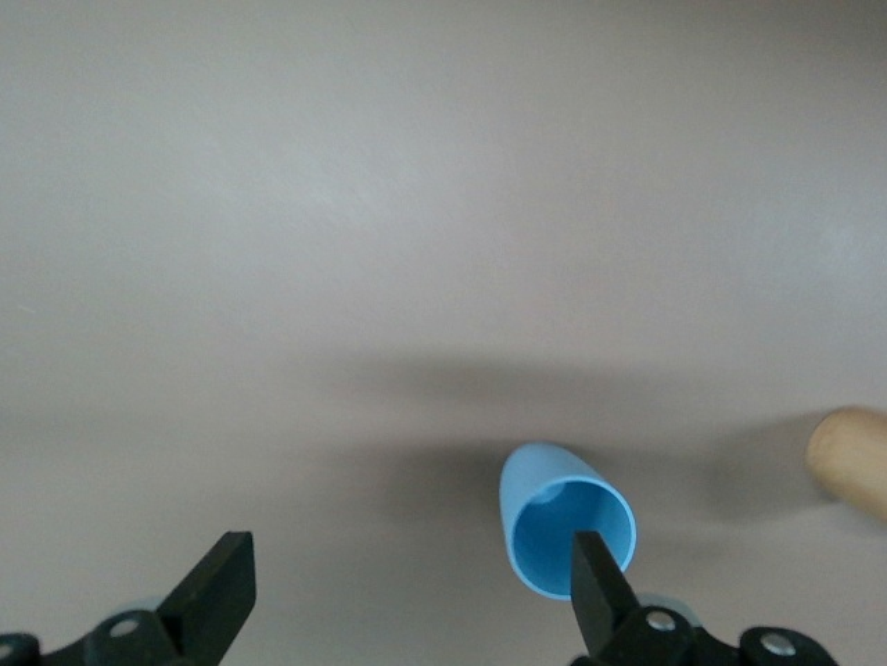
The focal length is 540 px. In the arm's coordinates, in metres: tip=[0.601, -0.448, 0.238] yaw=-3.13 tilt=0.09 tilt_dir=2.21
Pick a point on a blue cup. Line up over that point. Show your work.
Blue cup: pixel (556, 498)
Going straight down, the gripper lands at: (416, 385)
Error right in the picture ≈ 0.089 m
Error up in the picture ≈ -0.073 m
Picture right, in the arm's axes = (cos(yaw), sin(yaw)) = (cos(-3.13), sin(-3.13)) = (-1.000, -0.012)
Picture up, in the arm's axes = (-sin(yaw), cos(yaw)) = (0.012, -1.000)
Move = error right * picture right + error up * picture up = 0.089 * (-1.000, -0.012) + (-0.073) * (0.012, -1.000) = (-0.090, 0.072) m
Goal = tip + move = (0.601, -0.448) + (-0.090, 0.072) = (0.511, -0.376) m
Distance to move = sqrt((-0.090)^2 + 0.072^2) = 0.115 m
Lined up to begin with (within 0.02 m)? 0.115 >= 0.02, so no
